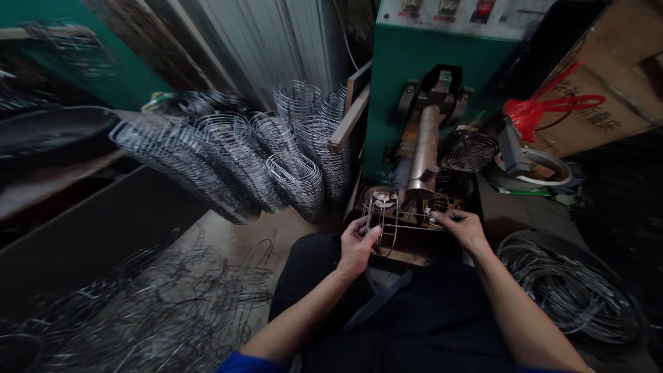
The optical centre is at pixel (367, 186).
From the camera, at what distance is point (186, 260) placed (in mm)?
863

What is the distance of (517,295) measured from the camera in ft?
0.866

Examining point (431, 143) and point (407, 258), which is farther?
point (407, 258)

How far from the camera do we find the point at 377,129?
0.563 m

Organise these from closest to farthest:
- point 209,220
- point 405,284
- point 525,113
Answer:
1. point 525,113
2. point 405,284
3. point 209,220

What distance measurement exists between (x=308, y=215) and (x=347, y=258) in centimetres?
67.2

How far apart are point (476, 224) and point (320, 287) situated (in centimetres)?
32.8

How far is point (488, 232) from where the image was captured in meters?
0.678

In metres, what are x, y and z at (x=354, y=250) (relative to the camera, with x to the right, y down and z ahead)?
(-0.024, 0.155, 0.296)

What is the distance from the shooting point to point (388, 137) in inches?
22.98

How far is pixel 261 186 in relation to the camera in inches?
30.14

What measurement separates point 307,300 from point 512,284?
0.349 m

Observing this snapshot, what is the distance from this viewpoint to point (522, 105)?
17.77 inches

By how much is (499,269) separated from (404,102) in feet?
1.648

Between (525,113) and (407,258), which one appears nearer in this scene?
(525,113)

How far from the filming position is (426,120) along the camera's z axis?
339mm

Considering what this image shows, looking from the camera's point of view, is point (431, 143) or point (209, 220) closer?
point (431, 143)

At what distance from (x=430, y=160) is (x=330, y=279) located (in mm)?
318

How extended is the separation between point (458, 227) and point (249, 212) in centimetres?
108.9

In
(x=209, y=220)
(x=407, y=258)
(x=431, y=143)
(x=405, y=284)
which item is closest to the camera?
(x=431, y=143)

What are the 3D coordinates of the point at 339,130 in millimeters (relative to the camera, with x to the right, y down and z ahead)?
(-65, -168, 374)

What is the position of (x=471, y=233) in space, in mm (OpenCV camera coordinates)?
(199, 119, 310)

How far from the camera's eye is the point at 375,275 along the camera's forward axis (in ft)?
2.734
